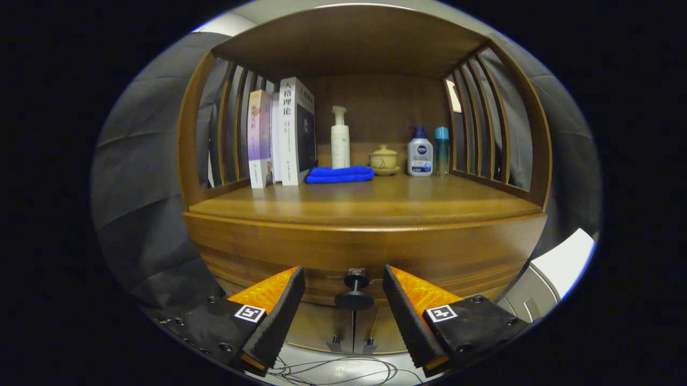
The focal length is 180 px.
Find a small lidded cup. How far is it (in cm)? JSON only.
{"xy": [384, 159], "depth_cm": 38.7}
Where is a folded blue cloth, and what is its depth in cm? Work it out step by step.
Location: (340, 174)
Edges: (307, 176), (374, 173)
Apparent size = √((374 - 307)² + (176 - 173)²) = 67 px
Physical size ≈ 13.4 cm
Distance = focal length × physical size / apparent size = 180 × 13.4 / 67 = 36.0 cm
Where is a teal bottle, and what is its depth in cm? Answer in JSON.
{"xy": [441, 149], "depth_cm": 37.0}
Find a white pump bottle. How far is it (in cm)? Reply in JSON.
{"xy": [340, 138], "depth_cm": 37.1}
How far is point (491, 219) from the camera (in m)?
0.138
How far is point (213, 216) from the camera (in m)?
0.173
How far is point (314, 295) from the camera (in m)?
0.171
